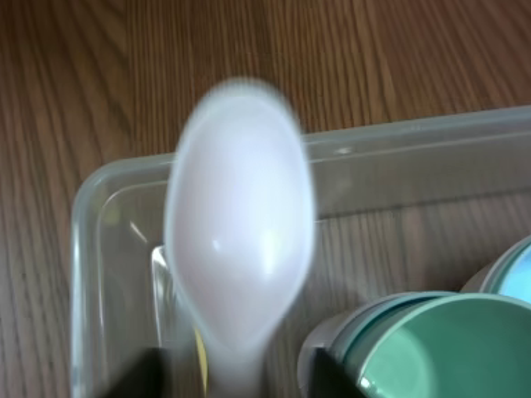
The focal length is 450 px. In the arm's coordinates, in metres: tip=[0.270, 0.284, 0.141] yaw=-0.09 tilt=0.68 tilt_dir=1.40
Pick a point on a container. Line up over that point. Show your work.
Container: at (432, 238)
Where the gripper would land: (212, 344)
Gap right in the image ≈ 0.125 m
Gap up in the image ≈ 0.059 m
Image right, in the arm's axes = (cos(yaw), sin(yaw)) = (cos(-0.09), sin(-0.09)) = (0.996, -0.090)
Image up, in the arm's axes = (-sin(yaw), cos(yaw)) = (0.090, 0.996)
Move = gap right × image right + gap up × image up = 0.125 × (0.996, -0.090) + 0.059 × (0.090, 0.996) = (0.130, 0.048) m
Target = tip + move = (0.270, 0.284) + (0.130, 0.048) = (0.400, 0.332) m
Distance to move = √(0.130² + 0.048²) = 0.139 m
Already lined up (within 0.02 m)? 0.139 ≥ 0.02, so no
